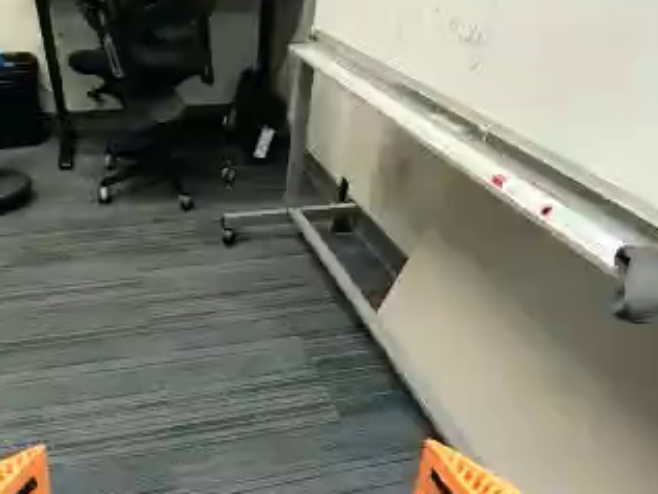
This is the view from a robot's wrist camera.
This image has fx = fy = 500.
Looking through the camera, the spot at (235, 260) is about 5.9 ft away.
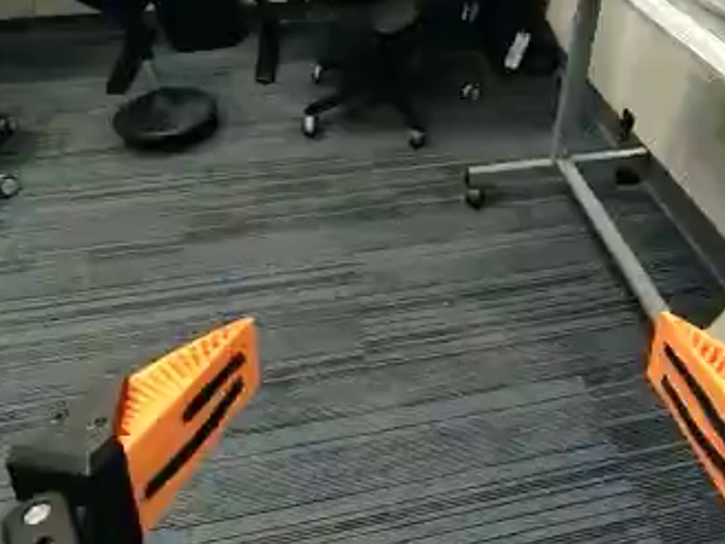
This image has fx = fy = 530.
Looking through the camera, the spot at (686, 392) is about 0.5 ft away.
